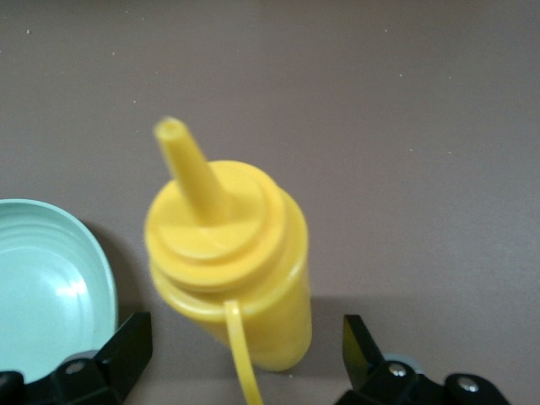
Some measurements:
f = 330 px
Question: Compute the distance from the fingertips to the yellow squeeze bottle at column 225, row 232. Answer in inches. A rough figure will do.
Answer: 4

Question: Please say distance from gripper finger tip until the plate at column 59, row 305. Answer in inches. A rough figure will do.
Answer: 6

